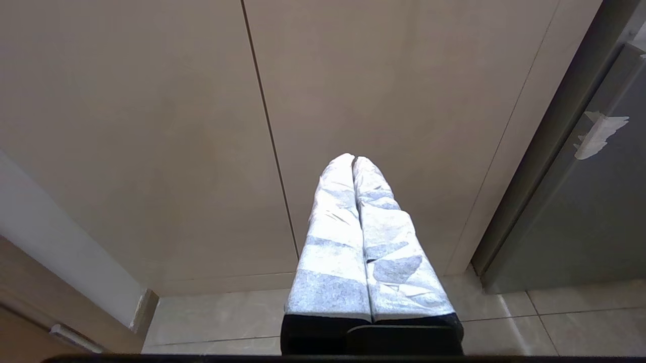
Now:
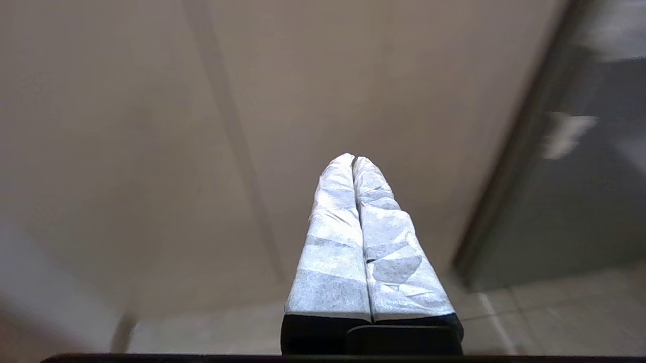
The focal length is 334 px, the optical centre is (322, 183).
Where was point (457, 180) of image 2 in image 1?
[482, 176]
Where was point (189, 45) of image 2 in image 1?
[233, 29]
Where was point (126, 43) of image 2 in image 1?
[176, 25]
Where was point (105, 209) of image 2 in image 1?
[142, 185]
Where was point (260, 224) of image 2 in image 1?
[284, 208]
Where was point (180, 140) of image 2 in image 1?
[216, 122]
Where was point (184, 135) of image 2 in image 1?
[221, 117]
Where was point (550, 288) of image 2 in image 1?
[570, 294]
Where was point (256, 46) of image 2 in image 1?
[295, 33]
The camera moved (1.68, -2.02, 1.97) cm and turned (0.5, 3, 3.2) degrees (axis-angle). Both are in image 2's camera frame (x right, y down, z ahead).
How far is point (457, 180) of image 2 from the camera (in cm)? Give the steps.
In image 1: (482, 176)
Lens distortion: small
Corrected for the turn = (482, 176) rotated by (-0.5, -3, -3.2) degrees = (460, 171)
Parallax in y = 171 - 180 = -9 px, too small to triangulate
Depth by eye: about 76.9 cm
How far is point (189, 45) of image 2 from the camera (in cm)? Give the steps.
In image 1: (233, 29)
Lens distortion: small
Corrected for the turn = (233, 29) rotated by (-0.5, -3, -3.2) degrees = (206, 36)
Parallax in x = 206 - 189 = 17 px
Pixels from centre = 206 - 322 = -116 px
Depth = (focal length * move right - pixels from centre * move ahead) / parallax = (334 * 1.68 - (-116) * 1.97) / 17 = (561.12 - (-228.52)) / 17 = 789.64 / 17 = 46.4 cm
